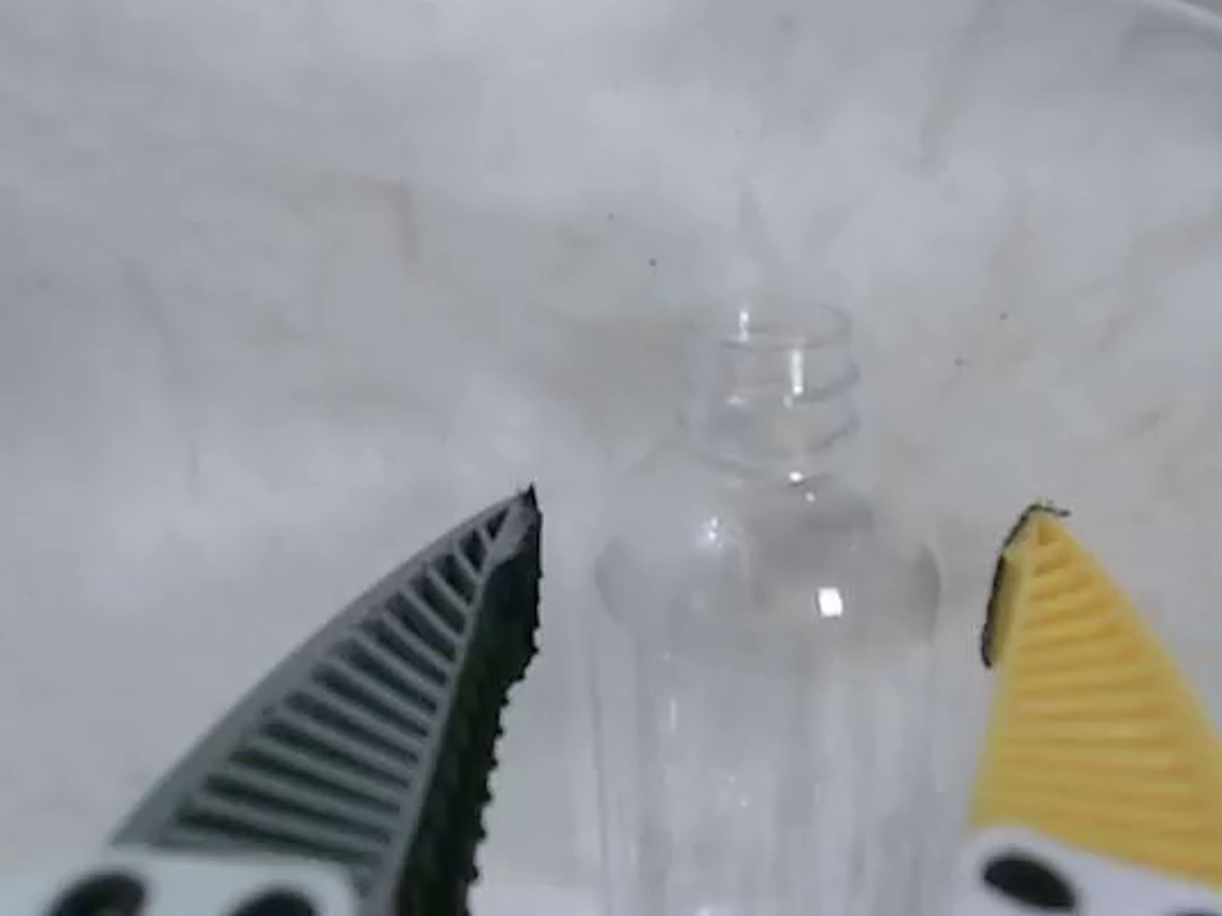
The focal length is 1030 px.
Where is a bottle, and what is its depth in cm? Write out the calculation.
Position in the image: (764, 617)
Endpoints: (595, 606), (937, 606)
Size in the image = 937 − 595 = 342 px
Physical size ≈ 4.9 cm
Distance = focal length × physical size / size in the image = 1030 × 4.9 / 342 = 14.8 cm
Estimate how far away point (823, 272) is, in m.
0.13
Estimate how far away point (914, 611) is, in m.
0.15
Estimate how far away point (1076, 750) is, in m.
0.09
